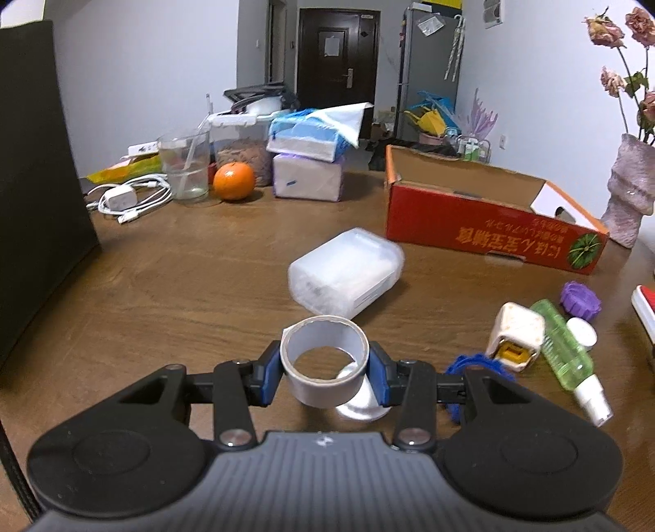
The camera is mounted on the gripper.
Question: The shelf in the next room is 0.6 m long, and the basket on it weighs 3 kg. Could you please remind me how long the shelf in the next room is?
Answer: The shelf in the next room is 0.6 m long.

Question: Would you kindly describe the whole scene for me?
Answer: A black gripper is holding a pale roll over a brown wooden table. The table holds various household items, including a frosted plastic case, an open cardboard box, a round fruit, a coiled white cable and a small green bottle. Behind it are white walls, a dark door and a vase of pink flowers.

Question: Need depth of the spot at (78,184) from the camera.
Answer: 0.278 m

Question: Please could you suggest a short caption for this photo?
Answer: Gripper holding a roll above a cluttered table

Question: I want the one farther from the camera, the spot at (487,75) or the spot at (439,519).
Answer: The spot at (487,75)

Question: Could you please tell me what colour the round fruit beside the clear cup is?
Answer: The round fruit is orange.

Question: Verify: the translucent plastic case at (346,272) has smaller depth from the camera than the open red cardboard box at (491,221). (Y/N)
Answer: Y

